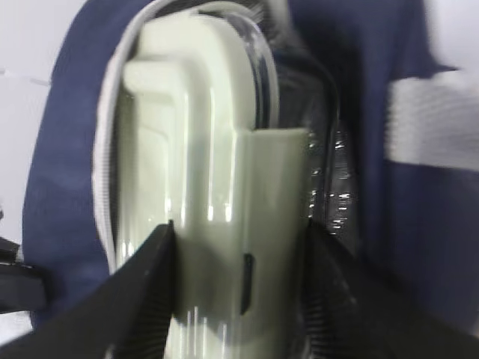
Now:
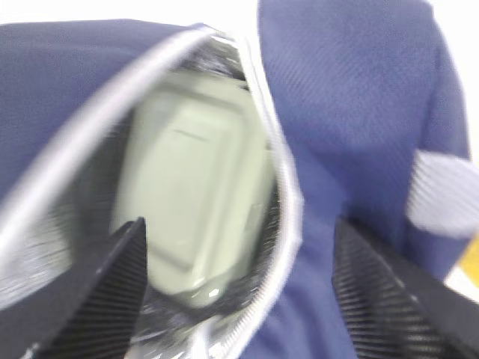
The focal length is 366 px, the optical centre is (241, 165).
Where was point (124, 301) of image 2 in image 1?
on the gripper
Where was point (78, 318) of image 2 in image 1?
on the gripper
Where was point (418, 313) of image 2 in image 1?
on the gripper
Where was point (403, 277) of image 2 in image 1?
on the gripper
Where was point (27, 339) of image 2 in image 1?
on the gripper
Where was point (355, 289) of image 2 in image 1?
on the gripper
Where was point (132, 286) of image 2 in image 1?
on the gripper
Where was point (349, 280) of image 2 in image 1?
on the gripper
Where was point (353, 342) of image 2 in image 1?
on the gripper
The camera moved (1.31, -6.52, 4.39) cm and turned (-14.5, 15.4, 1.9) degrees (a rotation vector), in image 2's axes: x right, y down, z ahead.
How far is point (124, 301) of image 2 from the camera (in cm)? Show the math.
Same point in image 1: it moves with the camera, so can't triangulate
Depth by eye ≈ 10.0 cm
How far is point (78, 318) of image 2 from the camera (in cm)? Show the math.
Same point in image 1: it moves with the camera, so can't triangulate
Depth by eye ≈ 7.2 cm
